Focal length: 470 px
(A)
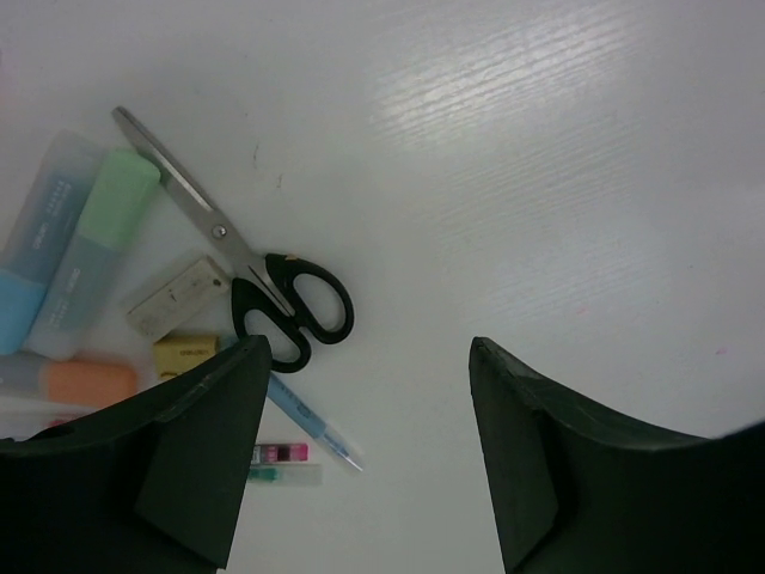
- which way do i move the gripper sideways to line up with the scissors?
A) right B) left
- B) left
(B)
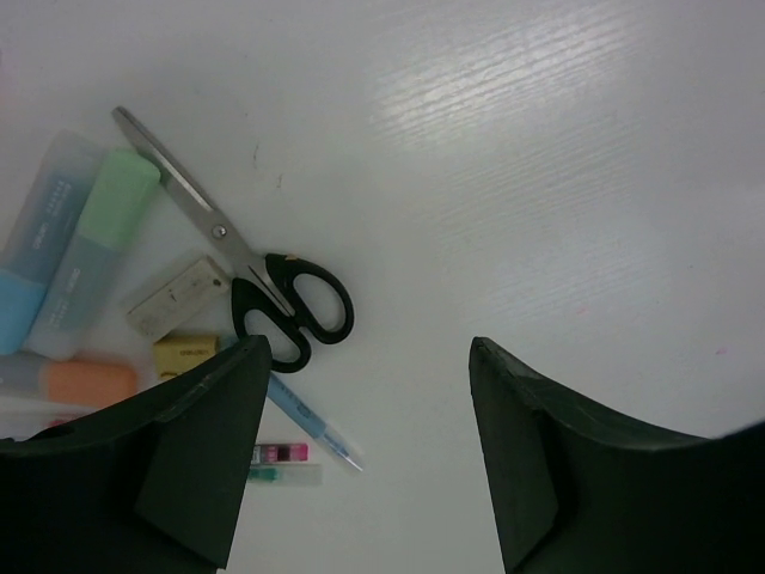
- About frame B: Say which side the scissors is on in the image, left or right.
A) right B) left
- B) left
